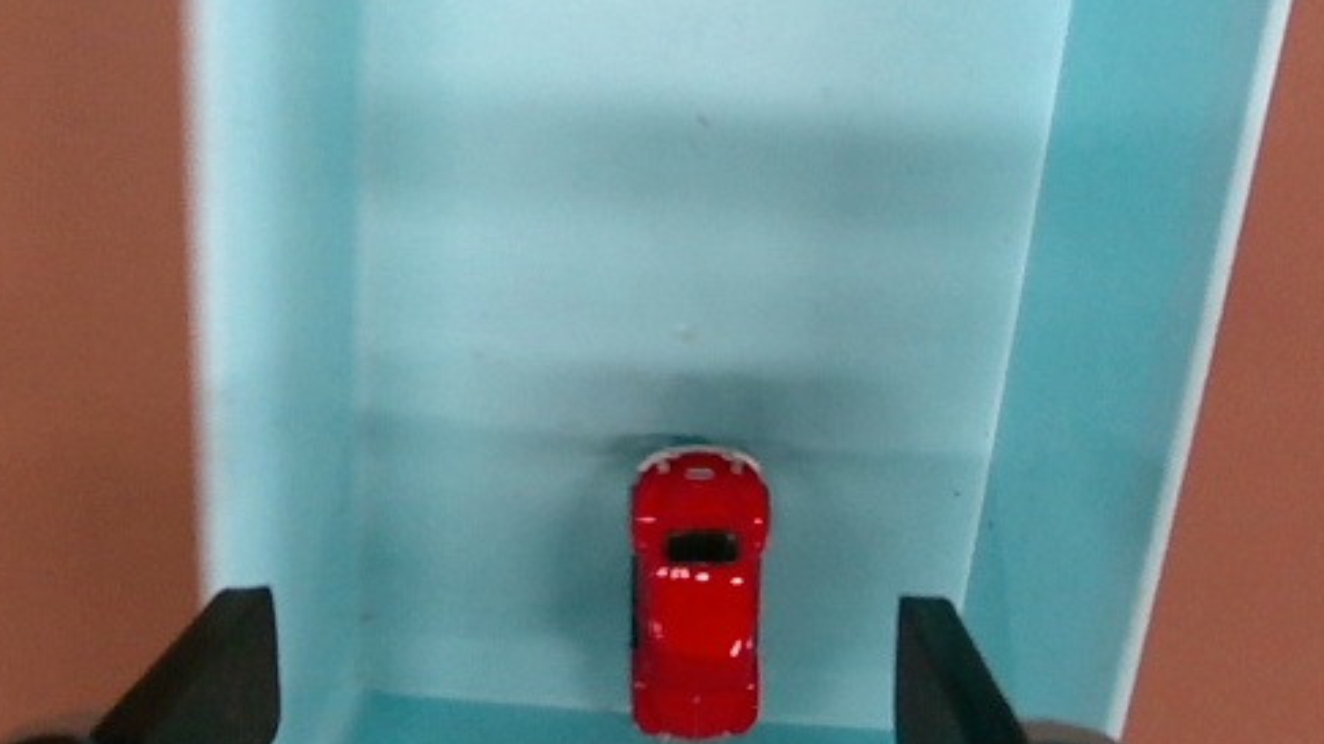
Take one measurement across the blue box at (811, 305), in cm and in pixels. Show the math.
Actual size ≈ 23.9 cm
Opposite edges: (200, 305), (1219, 305)
Apparent size = 1219 − 200 = 1019 px
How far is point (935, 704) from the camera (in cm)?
12.5
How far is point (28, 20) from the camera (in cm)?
32.4
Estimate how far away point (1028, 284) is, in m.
0.343
